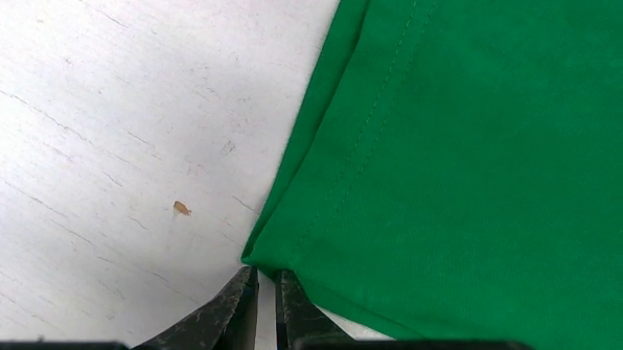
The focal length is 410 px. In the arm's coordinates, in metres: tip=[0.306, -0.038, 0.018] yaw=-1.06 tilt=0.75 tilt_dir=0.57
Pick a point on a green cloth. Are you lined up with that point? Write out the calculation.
Green cloth: pixel (445, 205)
Where the gripper would land if it went straight down: (267, 274)
Offset right in the image ≈ 0.064 m
Offset up in the image ≈ 0.027 m
Image right, in the arm's axes = (cos(yaw), sin(yaw)) = (cos(-1.06), sin(-1.06)) = (0.489, -0.872)
Image up, in the arm's axes = (-sin(yaw), cos(yaw)) = (0.872, 0.489)
Move = offset right · image right + offset up · image up = 0.064 · (0.489, -0.872) + 0.027 · (0.872, 0.489) = (0.055, -0.043) m
Target = tip + move = (0.306, -0.038) + (0.055, -0.043) = (0.361, -0.081) m
Distance to move = √(0.055² + (-0.043)²) = 0.070 m
Lined up (within 0.02 m)? 0.070 ≥ 0.02, so no
